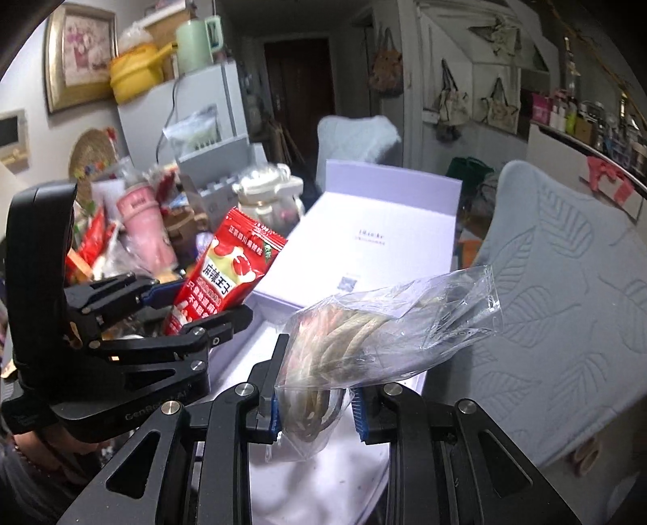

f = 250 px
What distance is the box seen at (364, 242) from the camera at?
31.9cm

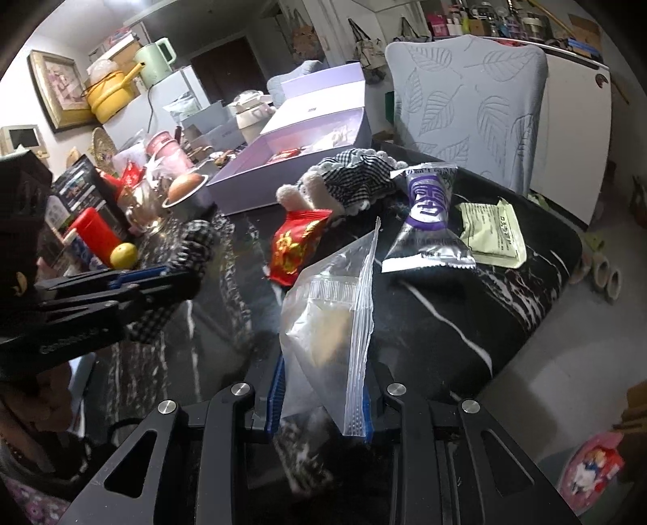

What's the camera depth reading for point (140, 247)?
43.8cm

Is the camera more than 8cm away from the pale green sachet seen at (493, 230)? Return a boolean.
true

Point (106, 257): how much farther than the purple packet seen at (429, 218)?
19.4cm

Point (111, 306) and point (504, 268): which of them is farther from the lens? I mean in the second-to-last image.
point (504, 268)

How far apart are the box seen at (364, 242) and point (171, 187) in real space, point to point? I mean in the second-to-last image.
42.6cm

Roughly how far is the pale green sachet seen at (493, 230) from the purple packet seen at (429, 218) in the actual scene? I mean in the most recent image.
6.5cm

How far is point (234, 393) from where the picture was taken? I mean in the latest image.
7.5cm

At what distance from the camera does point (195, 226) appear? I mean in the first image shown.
47.1cm

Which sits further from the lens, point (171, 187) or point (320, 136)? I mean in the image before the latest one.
point (320, 136)

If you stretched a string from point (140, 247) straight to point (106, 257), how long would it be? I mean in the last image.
9.6cm

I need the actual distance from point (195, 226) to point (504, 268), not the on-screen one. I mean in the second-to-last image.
59.3cm

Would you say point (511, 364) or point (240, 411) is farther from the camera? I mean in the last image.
point (511, 364)

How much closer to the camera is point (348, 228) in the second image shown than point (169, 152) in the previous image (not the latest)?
50.7cm

